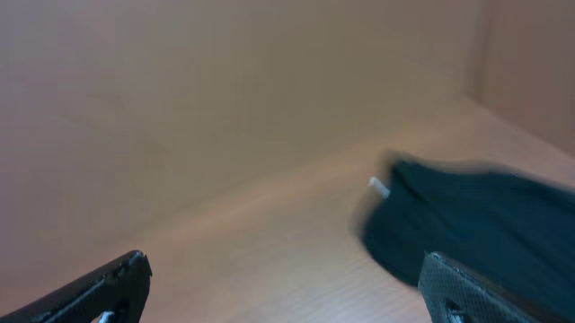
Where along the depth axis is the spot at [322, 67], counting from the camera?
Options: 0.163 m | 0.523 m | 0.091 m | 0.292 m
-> 0.523 m
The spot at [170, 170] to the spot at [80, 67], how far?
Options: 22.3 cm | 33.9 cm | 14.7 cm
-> 22.3 cm
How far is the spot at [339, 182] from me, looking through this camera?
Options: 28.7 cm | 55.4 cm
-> 55.4 cm
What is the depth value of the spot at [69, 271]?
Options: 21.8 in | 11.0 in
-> 21.8 in
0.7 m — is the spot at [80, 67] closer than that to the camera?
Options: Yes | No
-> Yes
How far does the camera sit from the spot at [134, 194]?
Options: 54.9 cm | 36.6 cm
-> 54.9 cm
